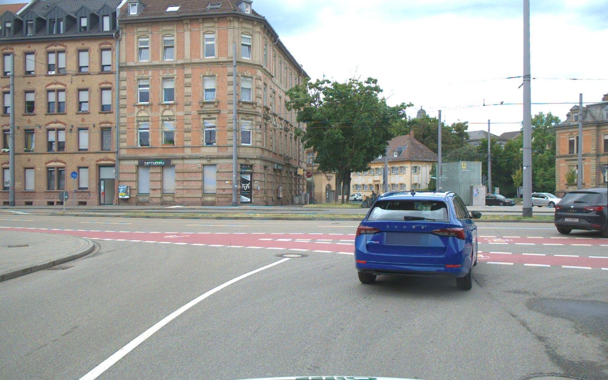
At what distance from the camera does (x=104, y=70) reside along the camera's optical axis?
45.5m

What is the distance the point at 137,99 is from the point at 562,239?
125 feet

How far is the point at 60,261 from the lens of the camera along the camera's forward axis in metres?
11.6

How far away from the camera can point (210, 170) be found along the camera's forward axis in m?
43.5

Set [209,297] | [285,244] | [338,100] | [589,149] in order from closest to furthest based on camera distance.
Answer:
[209,297]
[285,244]
[338,100]
[589,149]

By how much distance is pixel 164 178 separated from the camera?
145 ft

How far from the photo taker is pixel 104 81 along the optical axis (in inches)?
1772

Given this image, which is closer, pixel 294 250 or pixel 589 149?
pixel 294 250

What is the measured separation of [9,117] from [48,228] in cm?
3076

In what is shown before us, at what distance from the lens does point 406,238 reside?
7.17 metres

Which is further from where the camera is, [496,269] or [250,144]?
[250,144]

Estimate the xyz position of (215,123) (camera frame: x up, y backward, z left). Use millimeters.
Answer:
(5116, -43216, 7909)

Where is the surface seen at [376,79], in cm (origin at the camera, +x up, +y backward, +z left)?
(822, -4115, -548)

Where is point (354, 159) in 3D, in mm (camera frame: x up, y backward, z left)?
(2392, -46869, -4204)

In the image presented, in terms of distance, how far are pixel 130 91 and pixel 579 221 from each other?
38.6 metres

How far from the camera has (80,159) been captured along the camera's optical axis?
45327mm

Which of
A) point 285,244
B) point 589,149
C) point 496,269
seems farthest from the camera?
point 589,149

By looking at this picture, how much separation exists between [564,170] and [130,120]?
64.1 metres

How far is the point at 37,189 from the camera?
46065 mm

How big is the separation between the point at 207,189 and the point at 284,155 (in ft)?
42.4

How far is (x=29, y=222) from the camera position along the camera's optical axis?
25404mm

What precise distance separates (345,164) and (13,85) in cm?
3080

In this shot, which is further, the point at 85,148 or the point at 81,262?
the point at 85,148
